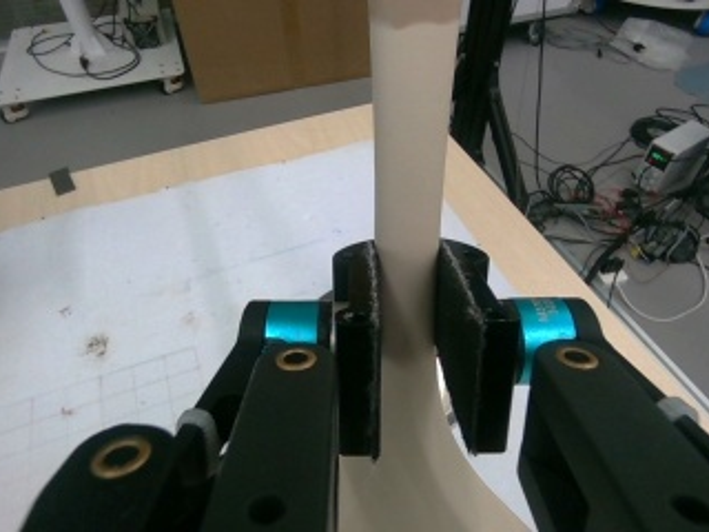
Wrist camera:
measured depth of the spot at x=176, y=118: 1.75 m
the spot at x=91, y=160 camera distance: 1.59 m
depth at the spot at x=643, y=58: 2.07 m
Distance (the spot at x=550, y=393, the spot at x=118, y=58): 2.20 m
nearer of the spot at x=550, y=393 and the spot at x=193, y=333: The spot at x=550, y=393
